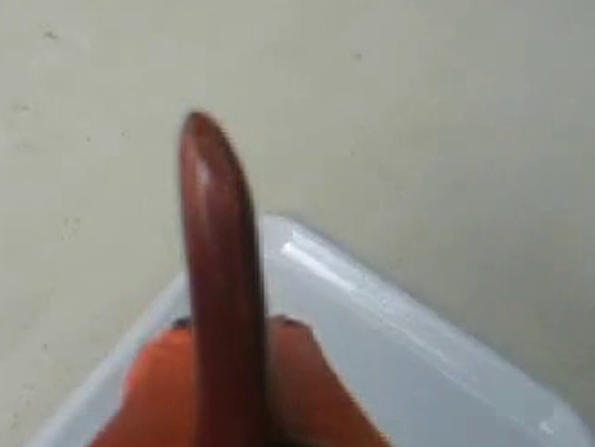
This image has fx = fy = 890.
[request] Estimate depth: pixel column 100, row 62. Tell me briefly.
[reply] Looks like 47.4 cm.
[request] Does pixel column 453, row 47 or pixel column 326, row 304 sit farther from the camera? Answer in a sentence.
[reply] I think pixel column 453, row 47.
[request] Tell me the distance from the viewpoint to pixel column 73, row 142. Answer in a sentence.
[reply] I'd say 43.5 cm.
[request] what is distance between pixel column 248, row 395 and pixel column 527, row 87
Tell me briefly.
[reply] Looks like 51.2 cm.
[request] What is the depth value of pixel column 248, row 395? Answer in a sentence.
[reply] The camera is 8.4 cm from pixel column 248, row 395.
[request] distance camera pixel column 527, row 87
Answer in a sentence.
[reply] I'd say 56.4 cm.
